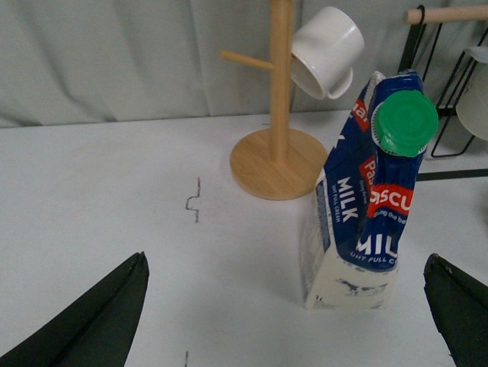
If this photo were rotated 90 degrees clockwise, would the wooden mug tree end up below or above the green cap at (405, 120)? above
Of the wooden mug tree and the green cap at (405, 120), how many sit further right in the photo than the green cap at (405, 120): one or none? none
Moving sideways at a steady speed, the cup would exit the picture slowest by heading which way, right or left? left
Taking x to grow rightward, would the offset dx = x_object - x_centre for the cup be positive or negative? positive
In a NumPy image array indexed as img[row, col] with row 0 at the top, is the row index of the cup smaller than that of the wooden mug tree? yes
